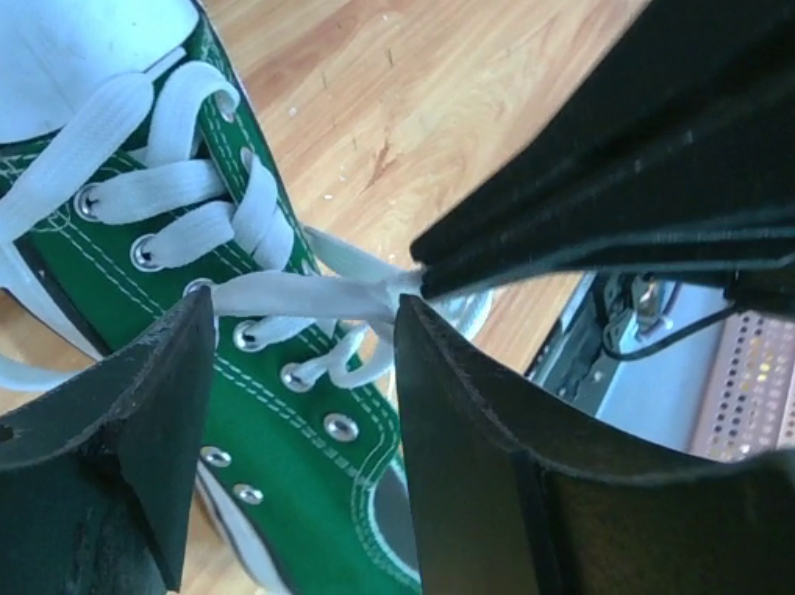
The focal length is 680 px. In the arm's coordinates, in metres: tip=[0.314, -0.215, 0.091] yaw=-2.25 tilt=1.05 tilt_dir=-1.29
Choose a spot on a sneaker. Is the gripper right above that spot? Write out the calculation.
Sneaker: pixel (89, 161)
Going straight down, the gripper lands at: (303, 305)
Gap right in the image ~ -0.032 m
Gap up in the image ~ 0.030 m
Image right, in the arm's axes = (cos(yaw), sin(yaw)) = (cos(-2.25), sin(-2.25)) = (-0.628, -0.778)
Image up, in the arm's axes = (-sin(yaw), cos(yaw)) = (0.778, -0.628)
Move = gap right * image right + gap up * image up = -0.032 * (-0.628, -0.778) + 0.030 * (0.778, -0.628) = (0.043, 0.006) m
New position = tip + move = (0.314, -0.215) + (0.043, 0.006) = (0.357, -0.209) m
Distance to move = sqrt(0.043**2 + 0.006**2) = 0.043 m
Lined up (within 0.02 m)? 0.043 >= 0.02, so no
